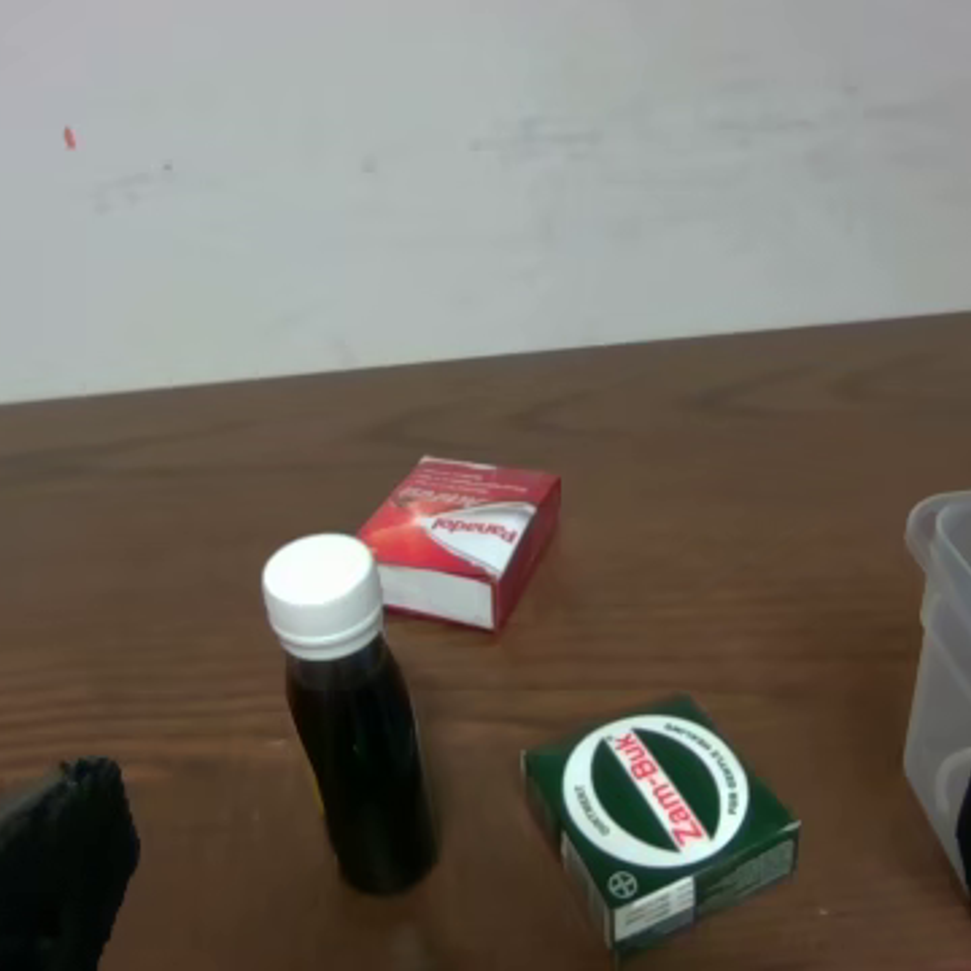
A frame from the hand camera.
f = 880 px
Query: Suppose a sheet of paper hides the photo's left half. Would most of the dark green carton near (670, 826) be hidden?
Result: No
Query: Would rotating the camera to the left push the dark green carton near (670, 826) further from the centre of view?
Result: Yes
